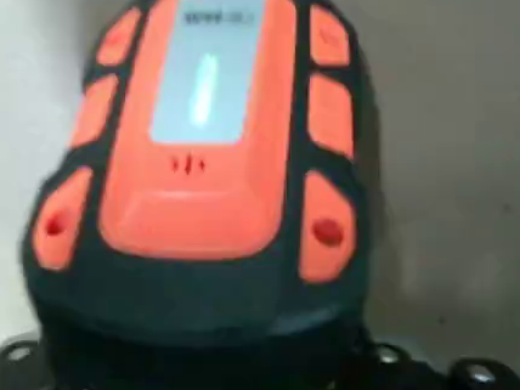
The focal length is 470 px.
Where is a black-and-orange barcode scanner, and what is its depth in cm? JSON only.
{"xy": [197, 243], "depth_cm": 8.2}
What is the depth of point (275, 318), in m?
0.075
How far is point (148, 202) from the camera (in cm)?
8.6
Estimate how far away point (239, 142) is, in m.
0.092
